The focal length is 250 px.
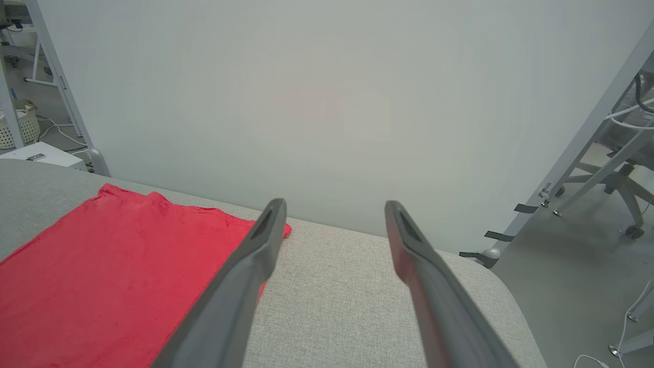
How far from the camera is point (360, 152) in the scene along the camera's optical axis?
1.814 feet

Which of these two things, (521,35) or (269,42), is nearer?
(521,35)

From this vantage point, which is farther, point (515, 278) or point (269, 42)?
point (515, 278)

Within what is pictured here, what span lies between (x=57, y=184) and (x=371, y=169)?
2.001 ft

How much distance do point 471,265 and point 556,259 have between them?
1.108 m

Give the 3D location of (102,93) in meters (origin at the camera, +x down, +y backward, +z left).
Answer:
(-0.234, -0.630, 0.581)

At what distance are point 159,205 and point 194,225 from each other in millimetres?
85

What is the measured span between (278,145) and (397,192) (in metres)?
0.300

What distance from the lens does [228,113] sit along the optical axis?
57.5 cm

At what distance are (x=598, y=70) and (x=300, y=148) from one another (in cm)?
54.6

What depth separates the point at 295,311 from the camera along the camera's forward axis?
30.4 cm

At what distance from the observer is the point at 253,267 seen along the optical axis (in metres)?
0.074

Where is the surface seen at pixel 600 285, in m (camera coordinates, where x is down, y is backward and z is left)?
(0.454, -1.040, -1.218)

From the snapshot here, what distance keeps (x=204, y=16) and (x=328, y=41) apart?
0.249 m

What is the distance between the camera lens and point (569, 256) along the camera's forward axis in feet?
3.829

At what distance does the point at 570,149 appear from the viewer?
449 mm

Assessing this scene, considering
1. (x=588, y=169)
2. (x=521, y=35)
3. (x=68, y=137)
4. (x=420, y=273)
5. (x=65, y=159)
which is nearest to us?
(x=420, y=273)

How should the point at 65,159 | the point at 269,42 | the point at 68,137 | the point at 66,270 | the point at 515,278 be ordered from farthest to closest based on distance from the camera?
the point at 68,137 → the point at 515,278 → the point at 65,159 → the point at 269,42 → the point at 66,270

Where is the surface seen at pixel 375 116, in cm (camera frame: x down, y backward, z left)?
(-13.5, -50.1, -9.9)

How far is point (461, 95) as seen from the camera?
1.461 ft

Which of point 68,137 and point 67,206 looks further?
point 68,137

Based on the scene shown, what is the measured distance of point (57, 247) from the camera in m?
0.323

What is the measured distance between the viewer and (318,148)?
1.877 feet
